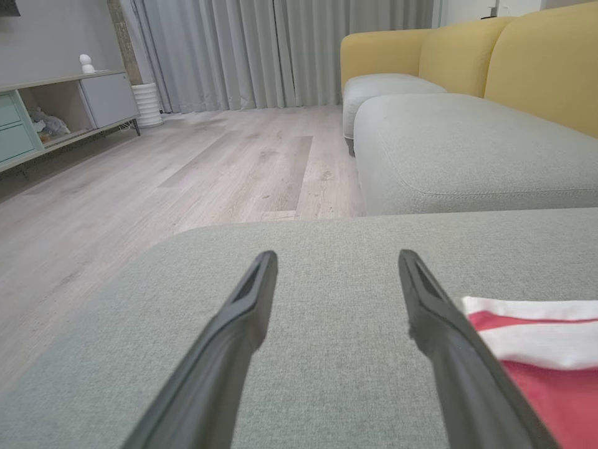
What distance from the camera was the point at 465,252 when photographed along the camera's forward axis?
276mm

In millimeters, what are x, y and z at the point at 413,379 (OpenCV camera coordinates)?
(69, 94, 173)

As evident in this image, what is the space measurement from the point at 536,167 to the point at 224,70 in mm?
3479

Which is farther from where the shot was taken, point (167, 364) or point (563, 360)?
point (167, 364)

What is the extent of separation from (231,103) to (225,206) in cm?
258.5

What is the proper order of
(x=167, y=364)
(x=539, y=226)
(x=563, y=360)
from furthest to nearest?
(x=539, y=226) → (x=167, y=364) → (x=563, y=360)

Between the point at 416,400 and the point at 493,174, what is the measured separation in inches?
19.18

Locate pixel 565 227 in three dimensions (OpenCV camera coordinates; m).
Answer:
(0.292, 0.003, 0.296)

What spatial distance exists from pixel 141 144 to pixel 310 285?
255.8cm

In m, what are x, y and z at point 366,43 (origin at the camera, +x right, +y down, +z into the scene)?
(0.561, -1.504, 2.514)

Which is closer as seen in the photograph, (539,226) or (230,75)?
(539,226)

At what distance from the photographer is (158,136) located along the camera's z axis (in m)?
2.629

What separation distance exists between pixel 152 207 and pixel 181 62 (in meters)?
2.647

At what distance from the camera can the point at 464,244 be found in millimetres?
287

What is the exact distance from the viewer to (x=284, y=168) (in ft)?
5.529

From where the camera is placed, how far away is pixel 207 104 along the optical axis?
11.672 feet

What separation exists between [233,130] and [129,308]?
2.506 meters

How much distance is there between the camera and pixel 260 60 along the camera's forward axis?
3.316m

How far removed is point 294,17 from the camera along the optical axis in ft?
10.179

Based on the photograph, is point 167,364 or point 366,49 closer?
point 167,364

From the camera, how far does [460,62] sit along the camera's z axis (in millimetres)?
1559

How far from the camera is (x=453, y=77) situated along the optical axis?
5.442 ft

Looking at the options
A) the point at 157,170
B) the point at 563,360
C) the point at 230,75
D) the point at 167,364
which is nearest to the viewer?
the point at 563,360
